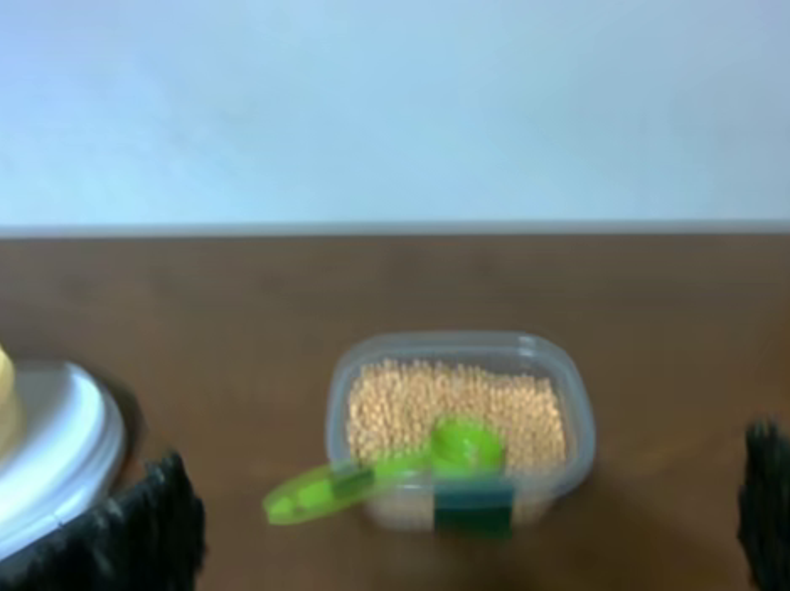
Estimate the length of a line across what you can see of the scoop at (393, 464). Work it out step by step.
Real span: about 16.9 cm
Endpoints: (264, 498), (499, 438)
Span in pixels = sqrt((499 - 264)^2 + (498 - 438)^2) = 243 px
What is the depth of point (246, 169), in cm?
60.8
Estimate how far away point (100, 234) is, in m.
0.643
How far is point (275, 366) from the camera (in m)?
0.477
